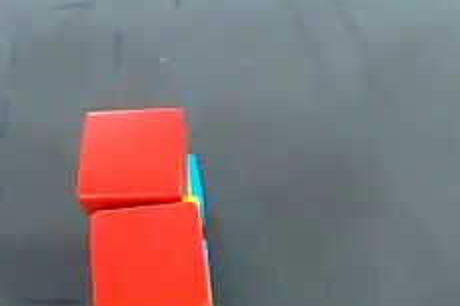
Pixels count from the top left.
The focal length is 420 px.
(1) Any idea how wide the red cube at (x=131, y=149) is?
Solution: 3 centimeters
(2) How far does the camera sit from the red cube at (x=131, y=149)?
Solution: 12 centimeters
